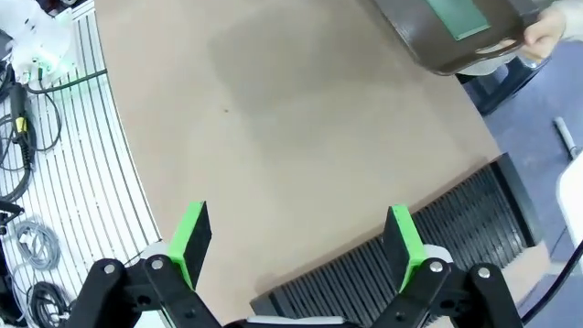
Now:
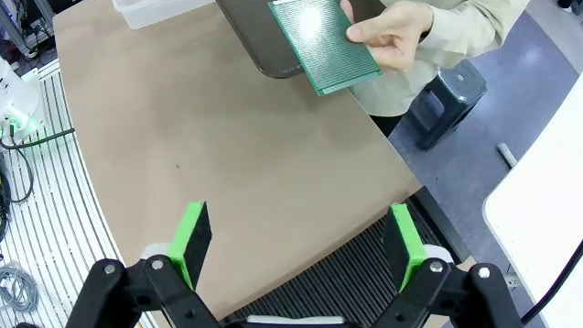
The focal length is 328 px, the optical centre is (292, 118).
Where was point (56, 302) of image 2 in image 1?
[78, 261]
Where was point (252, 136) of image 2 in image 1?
[314, 79]
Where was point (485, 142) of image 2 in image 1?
[542, 114]
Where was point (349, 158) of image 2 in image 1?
[424, 112]
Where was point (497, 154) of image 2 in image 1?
[553, 128]
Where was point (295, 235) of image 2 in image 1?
[359, 200]
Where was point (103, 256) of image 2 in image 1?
[134, 211]
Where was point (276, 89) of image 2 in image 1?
[344, 28]
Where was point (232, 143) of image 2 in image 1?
[291, 86]
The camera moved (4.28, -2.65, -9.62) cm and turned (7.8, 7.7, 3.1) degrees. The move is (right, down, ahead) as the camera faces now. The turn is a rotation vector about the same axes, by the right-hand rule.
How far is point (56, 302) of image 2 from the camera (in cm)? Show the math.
Match in image 1: (78, 261)
Lens distortion: too large to triangulate
Estimated depth ≈ 55.7 cm
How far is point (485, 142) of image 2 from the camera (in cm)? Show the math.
Match in image 1: (542, 114)
Lens distortion: too large to triangulate
Estimated depth ≈ 171.4 cm
